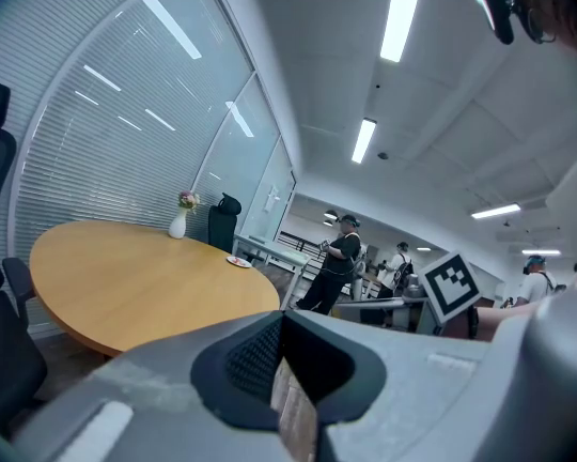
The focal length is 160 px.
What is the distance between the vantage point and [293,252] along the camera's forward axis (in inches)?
92.62

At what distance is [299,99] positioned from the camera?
2389 mm

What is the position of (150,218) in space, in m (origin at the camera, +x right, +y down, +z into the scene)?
(-0.942, -0.080, 0.881)

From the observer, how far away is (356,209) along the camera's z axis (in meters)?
4.049

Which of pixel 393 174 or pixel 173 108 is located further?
pixel 393 174

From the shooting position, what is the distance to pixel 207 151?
45.75 inches

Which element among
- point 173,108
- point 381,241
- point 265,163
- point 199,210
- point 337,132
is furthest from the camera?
point 381,241

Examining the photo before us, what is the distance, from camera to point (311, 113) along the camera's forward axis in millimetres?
2997

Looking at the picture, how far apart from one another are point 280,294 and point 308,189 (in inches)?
111.17

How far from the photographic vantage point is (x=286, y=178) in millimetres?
3402

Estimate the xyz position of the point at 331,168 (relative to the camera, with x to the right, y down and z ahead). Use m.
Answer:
(1.206, -1.715, 4.217)

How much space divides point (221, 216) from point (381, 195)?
13.503ft

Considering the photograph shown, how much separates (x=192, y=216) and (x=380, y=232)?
548.5cm

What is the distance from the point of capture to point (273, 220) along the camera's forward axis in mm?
3520

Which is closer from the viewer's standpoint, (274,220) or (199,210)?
(199,210)

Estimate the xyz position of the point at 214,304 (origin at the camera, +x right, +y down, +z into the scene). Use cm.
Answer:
(-22.8, 23.0, 44.7)

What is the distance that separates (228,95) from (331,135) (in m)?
3.020

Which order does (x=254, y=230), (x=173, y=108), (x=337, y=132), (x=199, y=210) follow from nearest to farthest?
(x=173, y=108), (x=199, y=210), (x=254, y=230), (x=337, y=132)

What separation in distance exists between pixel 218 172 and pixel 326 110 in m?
2.730

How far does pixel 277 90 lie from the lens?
1676 millimetres

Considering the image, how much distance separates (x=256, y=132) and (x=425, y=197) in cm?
465.5

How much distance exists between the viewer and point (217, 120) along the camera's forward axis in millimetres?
1110

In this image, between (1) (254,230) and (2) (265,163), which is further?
(1) (254,230)
